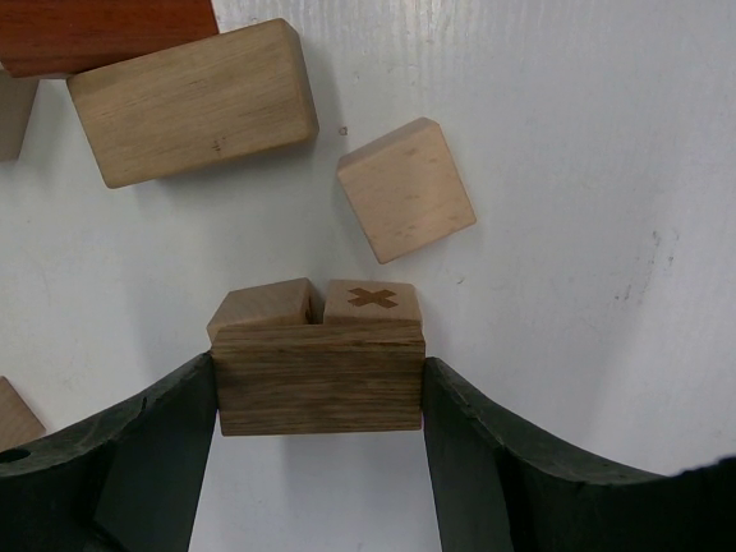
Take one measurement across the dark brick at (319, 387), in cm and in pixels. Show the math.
True span: about 3.2 cm
Endpoints: (318, 325), (321, 432)
Span in pixels = sqrt((321 - 318)^2 + (432 - 325)^2) = 107 px
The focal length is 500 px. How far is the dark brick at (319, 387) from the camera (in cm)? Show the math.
Distance from the camera = focal length * true span / span in pixels = 500 * 3.2 / 107 = 15.0 cm
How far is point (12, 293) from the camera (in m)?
0.185
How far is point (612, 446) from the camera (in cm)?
20.1
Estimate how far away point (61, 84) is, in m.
0.156
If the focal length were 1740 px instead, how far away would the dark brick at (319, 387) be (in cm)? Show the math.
Distance from the camera = focal length * true span / span in pixels = 1740 * 3.2 / 107 = 52.0 cm
